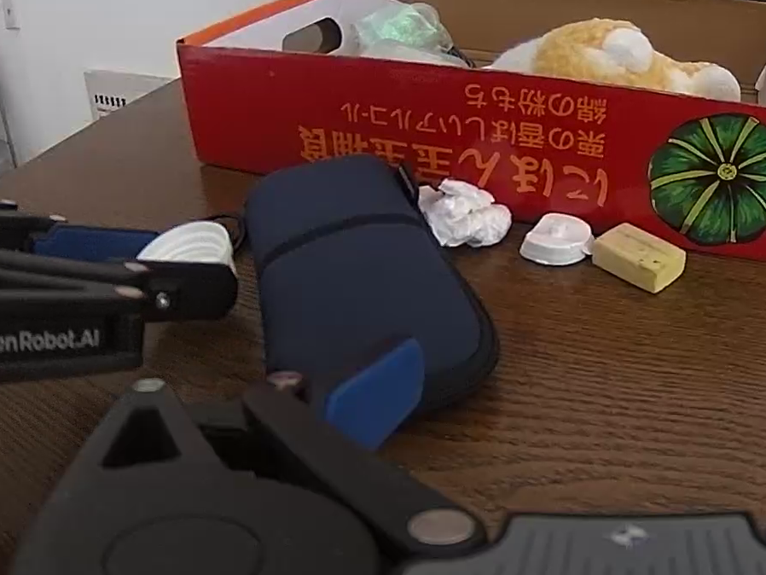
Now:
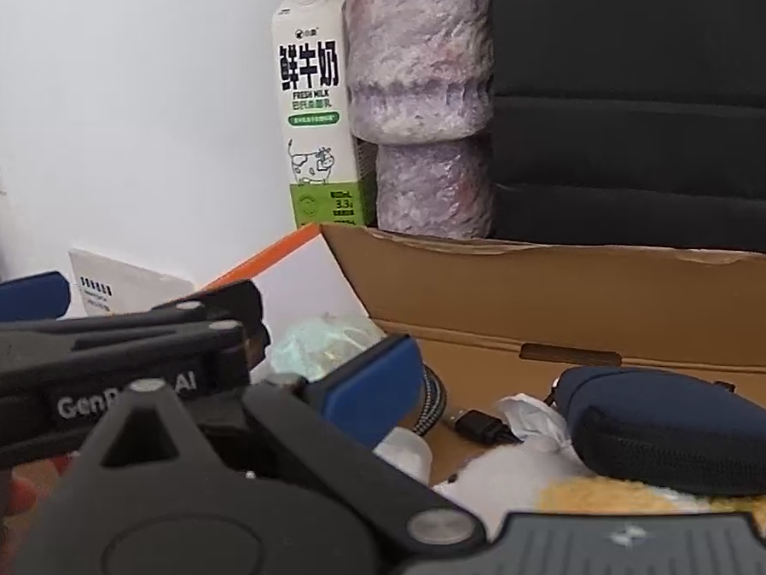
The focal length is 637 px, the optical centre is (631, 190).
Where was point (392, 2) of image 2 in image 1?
out of view
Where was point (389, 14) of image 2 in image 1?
out of view
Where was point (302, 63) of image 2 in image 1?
out of view
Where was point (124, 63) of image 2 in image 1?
out of view
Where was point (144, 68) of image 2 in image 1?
out of view
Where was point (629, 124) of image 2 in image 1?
out of view
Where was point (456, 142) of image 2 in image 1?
out of view
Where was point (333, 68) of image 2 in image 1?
out of view
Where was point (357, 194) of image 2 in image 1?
out of view
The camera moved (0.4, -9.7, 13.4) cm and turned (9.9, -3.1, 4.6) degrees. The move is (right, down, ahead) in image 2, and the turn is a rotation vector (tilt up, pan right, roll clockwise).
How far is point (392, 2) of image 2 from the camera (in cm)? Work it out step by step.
Same point in image 1: out of view, so can't triangulate
Depth ≈ 41.3 cm
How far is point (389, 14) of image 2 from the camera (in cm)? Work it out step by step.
Same point in image 1: out of view, so can't triangulate
Depth ≈ 41.6 cm
